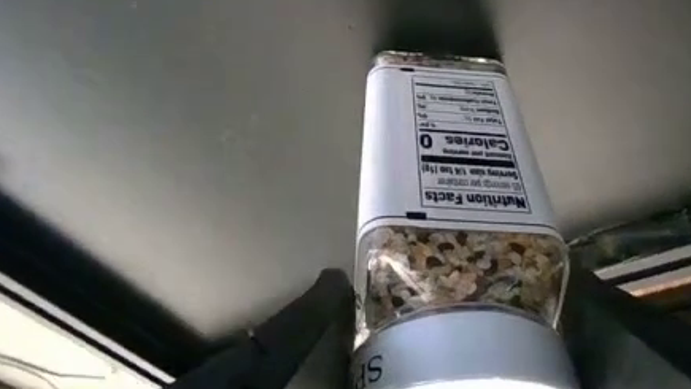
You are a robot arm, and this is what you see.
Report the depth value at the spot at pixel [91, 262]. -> Approx. 25 centimeters.
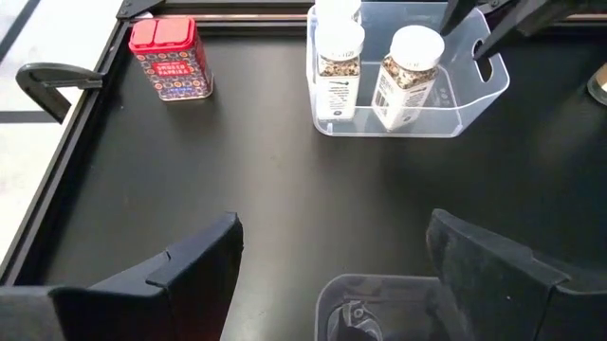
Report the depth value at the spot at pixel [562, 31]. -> Approx. 44 centimeters.
